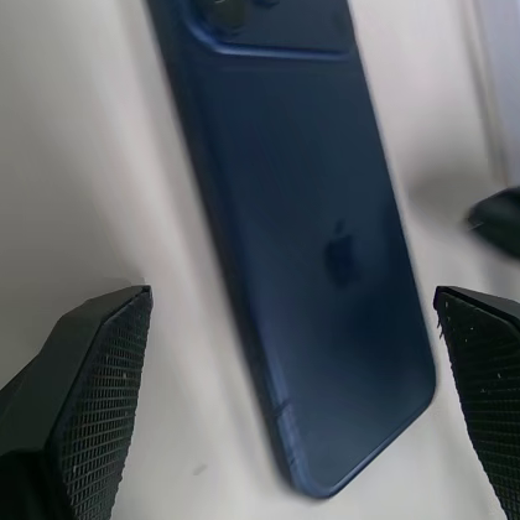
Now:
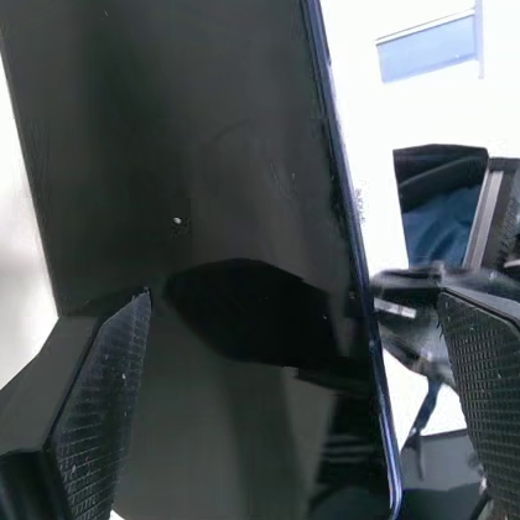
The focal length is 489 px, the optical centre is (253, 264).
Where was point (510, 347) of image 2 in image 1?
on the gripper
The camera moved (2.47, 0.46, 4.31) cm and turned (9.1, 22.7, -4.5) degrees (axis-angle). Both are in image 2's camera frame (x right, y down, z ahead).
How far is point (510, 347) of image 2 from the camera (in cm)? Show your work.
In image 1: it moves with the camera, so can't triangulate
Depth ≈ 7.5 cm
